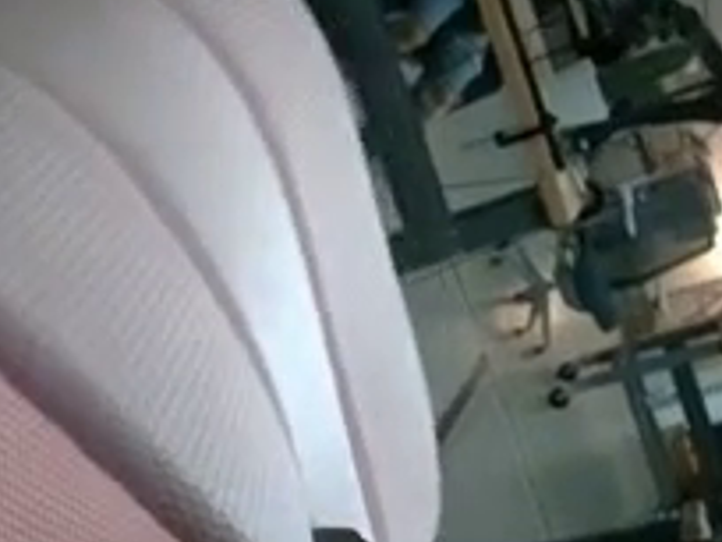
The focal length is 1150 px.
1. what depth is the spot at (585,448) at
Roughly 182 in.
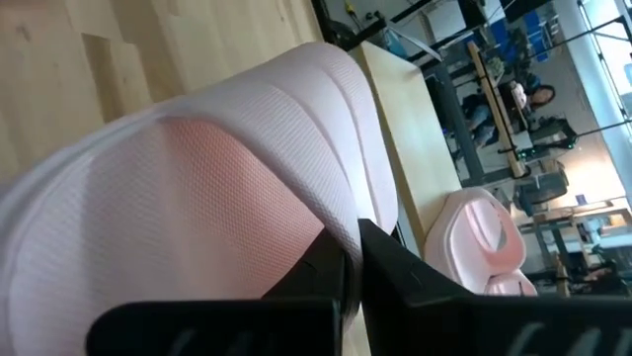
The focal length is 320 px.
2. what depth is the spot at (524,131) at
Roughly 108 in.
